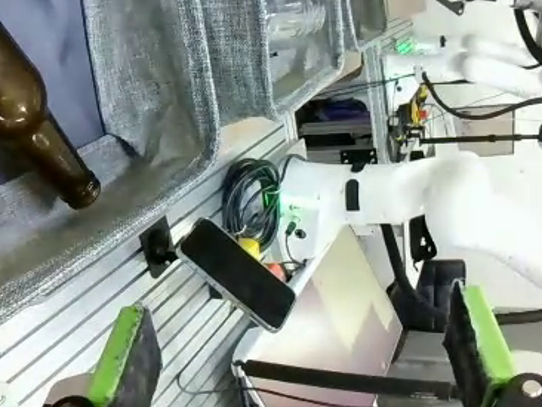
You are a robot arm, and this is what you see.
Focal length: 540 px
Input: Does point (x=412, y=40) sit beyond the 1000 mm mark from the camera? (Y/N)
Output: Y
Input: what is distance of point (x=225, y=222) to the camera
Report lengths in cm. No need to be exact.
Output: About 85 cm
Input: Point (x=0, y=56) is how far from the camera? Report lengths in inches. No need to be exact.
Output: About 10 in
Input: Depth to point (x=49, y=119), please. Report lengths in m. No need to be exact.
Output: About 0.29 m
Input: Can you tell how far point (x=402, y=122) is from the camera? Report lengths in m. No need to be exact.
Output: About 2.10 m
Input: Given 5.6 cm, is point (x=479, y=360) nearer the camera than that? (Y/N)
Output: N
